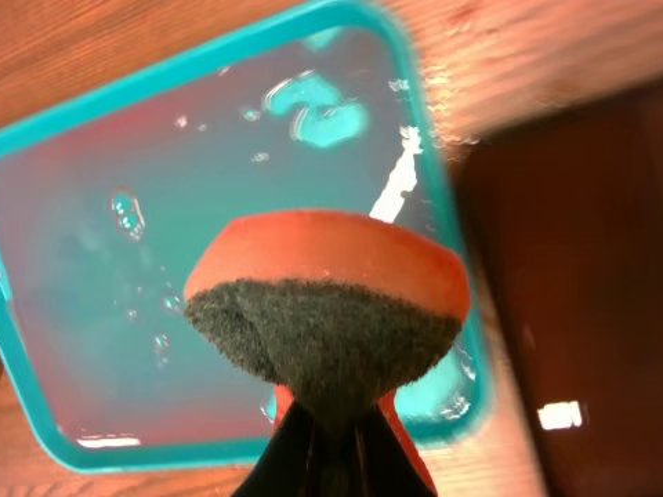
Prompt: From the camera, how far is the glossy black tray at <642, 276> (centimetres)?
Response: 26.3cm.

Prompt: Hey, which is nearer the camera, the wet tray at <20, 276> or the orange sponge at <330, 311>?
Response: The orange sponge.

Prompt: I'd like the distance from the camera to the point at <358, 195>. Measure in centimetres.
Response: 29.8cm.

